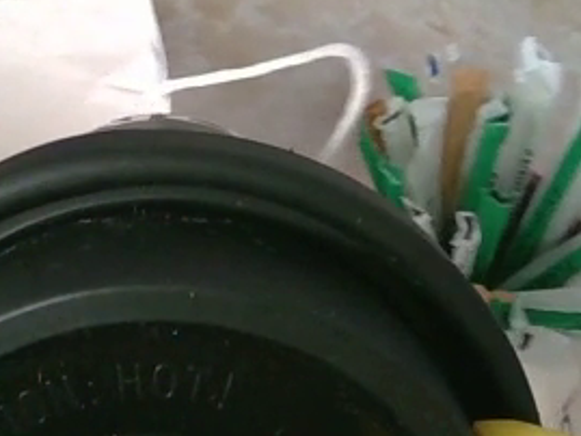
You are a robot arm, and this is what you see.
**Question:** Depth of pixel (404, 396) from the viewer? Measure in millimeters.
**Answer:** 80

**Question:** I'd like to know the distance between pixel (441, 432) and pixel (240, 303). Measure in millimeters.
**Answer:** 22

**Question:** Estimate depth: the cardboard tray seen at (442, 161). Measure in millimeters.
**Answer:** not visible

